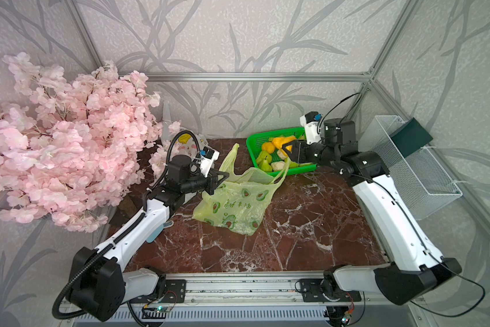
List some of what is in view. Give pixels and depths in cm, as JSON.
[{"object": "aluminium base rail", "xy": [275, 296], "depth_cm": 73.9}, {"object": "dark green card", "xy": [408, 138], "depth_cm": 74.4}, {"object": "pink artificial blossom tree", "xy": [67, 149], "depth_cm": 42.3}]
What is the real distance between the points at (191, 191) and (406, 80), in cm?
89.4
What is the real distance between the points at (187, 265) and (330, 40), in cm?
105.7
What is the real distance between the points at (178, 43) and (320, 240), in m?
0.993
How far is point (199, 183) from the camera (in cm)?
67.4
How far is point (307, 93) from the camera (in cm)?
105.9
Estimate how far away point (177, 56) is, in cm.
91.2
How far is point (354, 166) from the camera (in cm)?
46.1
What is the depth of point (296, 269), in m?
0.801
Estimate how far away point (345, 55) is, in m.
0.913
